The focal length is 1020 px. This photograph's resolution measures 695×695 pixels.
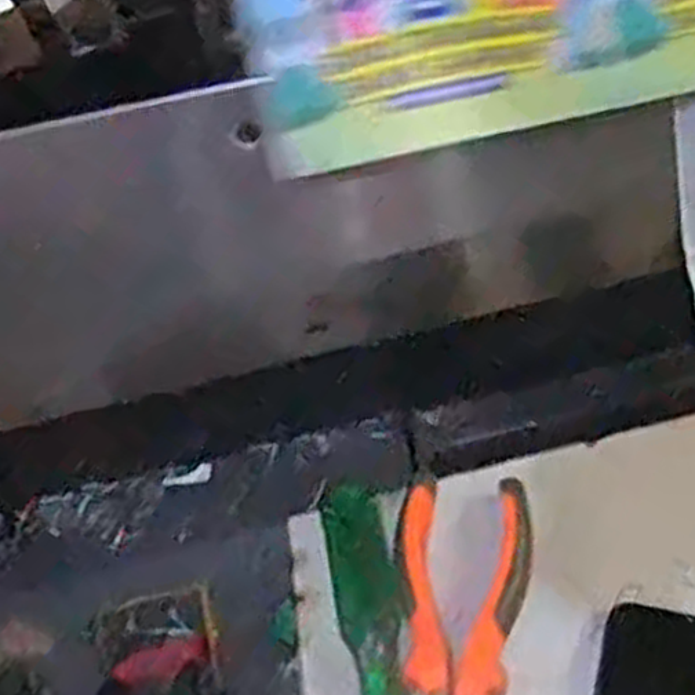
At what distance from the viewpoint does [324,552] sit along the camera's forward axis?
0.458 metres

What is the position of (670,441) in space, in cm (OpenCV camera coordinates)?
(14.6, 4.3, 45.7)

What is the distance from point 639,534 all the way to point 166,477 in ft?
1.061

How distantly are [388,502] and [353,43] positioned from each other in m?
0.204

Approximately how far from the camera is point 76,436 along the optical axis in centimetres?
66.1

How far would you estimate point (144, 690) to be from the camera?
61.9 cm

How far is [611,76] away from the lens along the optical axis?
1.453ft

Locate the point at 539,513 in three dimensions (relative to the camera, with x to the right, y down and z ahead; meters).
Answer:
(0.085, 0.071, 0.453)

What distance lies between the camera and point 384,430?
647 mm

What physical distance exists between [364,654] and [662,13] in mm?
301

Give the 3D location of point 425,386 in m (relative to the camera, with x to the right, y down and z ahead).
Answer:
(0.050, 0.023, 0.646)

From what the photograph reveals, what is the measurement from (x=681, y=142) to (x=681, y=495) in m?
0.166

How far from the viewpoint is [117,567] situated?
0.655m

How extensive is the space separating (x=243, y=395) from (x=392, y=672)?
26.9 centimetres

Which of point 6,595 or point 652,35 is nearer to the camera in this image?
point 652,35

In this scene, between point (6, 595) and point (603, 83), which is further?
point (6, 595)

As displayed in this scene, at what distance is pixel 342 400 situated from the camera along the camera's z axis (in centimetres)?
65.5

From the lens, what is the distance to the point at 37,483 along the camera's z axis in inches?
25.87

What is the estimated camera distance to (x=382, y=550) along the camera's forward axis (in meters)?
0.454

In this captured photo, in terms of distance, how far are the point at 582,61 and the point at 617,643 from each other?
0.804 ft

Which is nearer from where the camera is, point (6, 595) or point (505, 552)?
point (505, 552)
